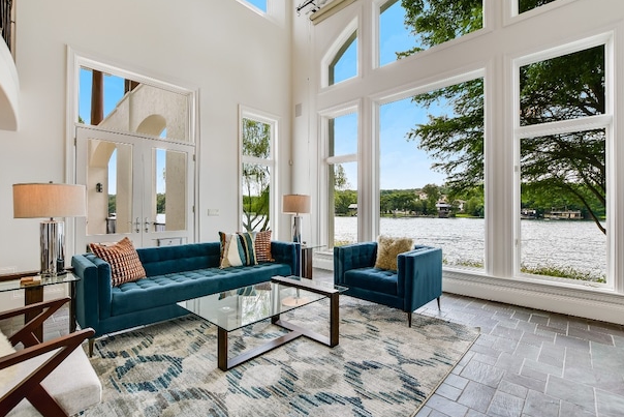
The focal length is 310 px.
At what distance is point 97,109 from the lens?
4.07 metres

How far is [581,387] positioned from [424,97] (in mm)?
3946

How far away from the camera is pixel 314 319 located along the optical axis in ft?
10.5

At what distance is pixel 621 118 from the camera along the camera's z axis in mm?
3111

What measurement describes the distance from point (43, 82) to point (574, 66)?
610 centimetres

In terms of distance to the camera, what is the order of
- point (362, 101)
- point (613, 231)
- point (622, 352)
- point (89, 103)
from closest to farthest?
1. point (622, 352)
2. point (613, 231)
3. point (89, 103)
4. point (362, 101)

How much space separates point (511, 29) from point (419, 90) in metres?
1.28

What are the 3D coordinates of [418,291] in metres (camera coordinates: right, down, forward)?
(1.07, 0.83, 3.08)

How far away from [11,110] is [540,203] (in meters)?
5.63

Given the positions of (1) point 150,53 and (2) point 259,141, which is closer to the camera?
(1) point 150,53

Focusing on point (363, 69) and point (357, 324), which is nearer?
point (357, 324)

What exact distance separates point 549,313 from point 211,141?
5164 mm

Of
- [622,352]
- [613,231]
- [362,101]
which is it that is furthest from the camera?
[362,101]

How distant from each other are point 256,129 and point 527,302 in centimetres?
511

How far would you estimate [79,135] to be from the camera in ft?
12.4

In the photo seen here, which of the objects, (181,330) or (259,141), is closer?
(181,330)

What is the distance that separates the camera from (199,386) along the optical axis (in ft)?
6.53

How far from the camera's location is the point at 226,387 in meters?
1.99

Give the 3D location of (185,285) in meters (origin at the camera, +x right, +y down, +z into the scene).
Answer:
(-1.23, 0.74, 2.98)

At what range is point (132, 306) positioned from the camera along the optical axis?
8.63 ft

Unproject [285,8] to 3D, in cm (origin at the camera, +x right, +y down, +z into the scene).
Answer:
(-55, -416, 635)

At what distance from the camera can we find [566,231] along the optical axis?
3.55 meters

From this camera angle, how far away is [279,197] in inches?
247
